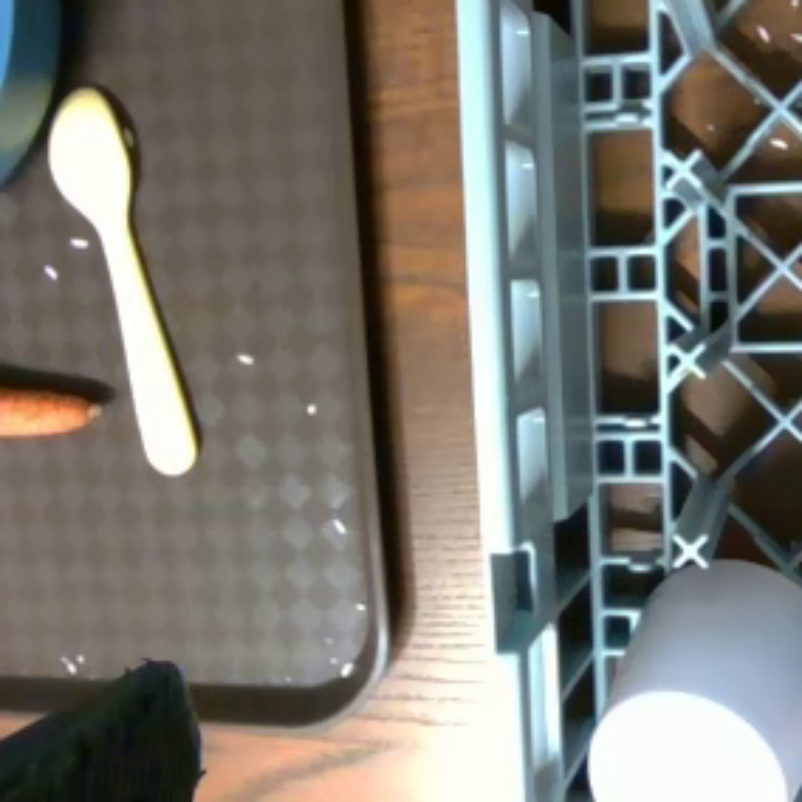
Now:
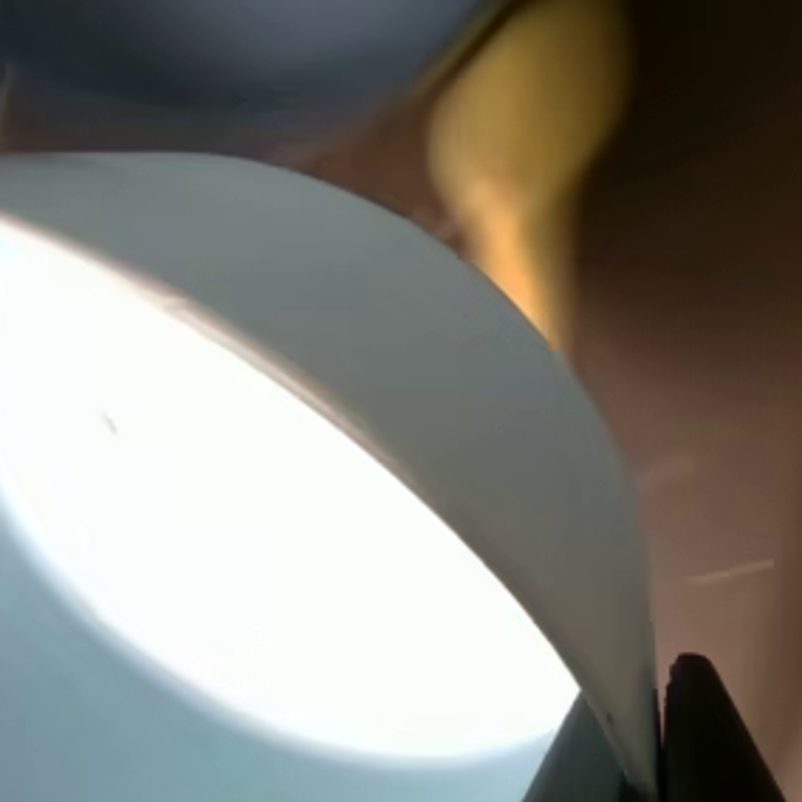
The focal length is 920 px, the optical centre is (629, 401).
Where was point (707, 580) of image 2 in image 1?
[296, 423]
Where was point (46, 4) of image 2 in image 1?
out of view
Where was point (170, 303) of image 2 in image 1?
moved
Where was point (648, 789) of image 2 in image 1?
on the gripper
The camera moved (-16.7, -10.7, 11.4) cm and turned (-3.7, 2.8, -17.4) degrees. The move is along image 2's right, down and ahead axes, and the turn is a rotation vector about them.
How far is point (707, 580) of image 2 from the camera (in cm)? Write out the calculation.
Same point in image 1: (296, 423)
Lens distortion: small
With the camera's turn undone = (296, 423) rotated by (3.7, -2.8, 17.4) degrees = (261, 254)
Parallax in x = 261 - 707 = -446 px
Pixels from centre = 261 - 629 = -368 px
Depth = (focal length * move right - pixels from centre * move ahead) / parallax = (920 * (-16.7) - (-368) * 11.4) / (-446) = (-15364 - (-4195.2)) / (-446) = -11168.8 / (-446) = 25.0 cm
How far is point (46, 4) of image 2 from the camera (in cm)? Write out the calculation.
Same point in image 1: out of view, so can't triangulate
Depth: about 23.9 cm
